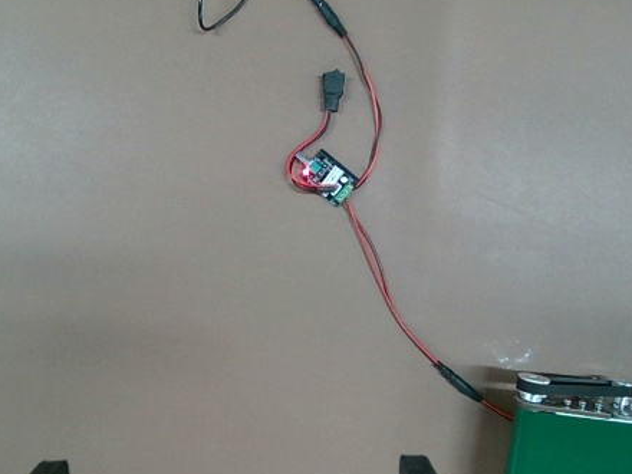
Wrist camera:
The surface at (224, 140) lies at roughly 548 millimeters from the camera.
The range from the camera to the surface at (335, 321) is 564 millimeters.
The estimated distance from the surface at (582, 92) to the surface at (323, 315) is 334 millimeters.
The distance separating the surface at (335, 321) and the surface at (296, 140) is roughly 185 millimeters.
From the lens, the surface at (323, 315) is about 563 millimeters away.
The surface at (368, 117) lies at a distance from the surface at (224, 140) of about 143 millimeters.
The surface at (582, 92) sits 568 millimeters from the camera.
